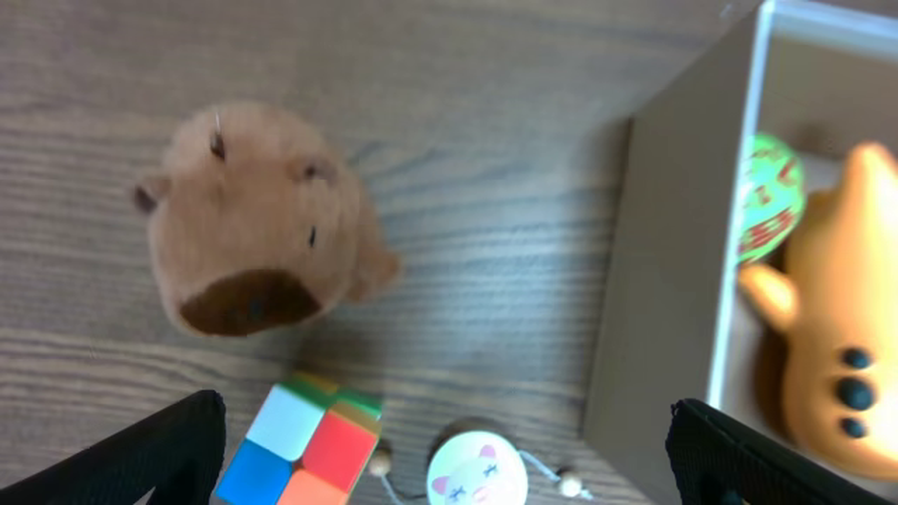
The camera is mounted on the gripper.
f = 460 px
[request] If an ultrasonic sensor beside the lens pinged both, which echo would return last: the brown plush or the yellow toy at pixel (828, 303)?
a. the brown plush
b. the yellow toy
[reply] b
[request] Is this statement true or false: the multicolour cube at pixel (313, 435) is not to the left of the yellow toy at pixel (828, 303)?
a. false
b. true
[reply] a
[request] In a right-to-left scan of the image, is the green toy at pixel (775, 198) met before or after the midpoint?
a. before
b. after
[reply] a
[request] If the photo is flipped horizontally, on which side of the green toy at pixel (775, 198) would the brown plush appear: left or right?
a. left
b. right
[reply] b
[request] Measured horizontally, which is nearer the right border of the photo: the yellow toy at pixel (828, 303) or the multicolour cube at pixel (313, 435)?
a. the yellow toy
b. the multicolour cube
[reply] a
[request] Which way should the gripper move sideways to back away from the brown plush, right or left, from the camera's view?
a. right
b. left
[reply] a
